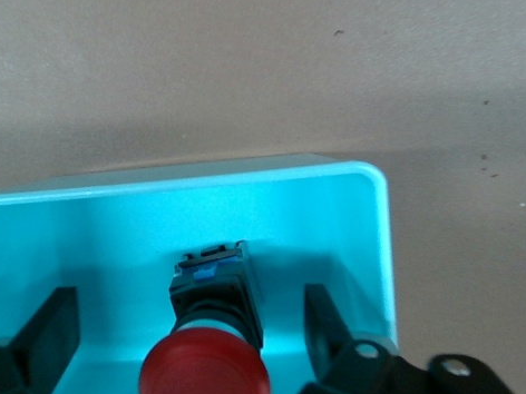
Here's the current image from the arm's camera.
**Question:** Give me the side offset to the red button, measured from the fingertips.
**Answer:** About 0.4 cm to the right, I think.

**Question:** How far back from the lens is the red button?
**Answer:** Looks like 12.0 cm.

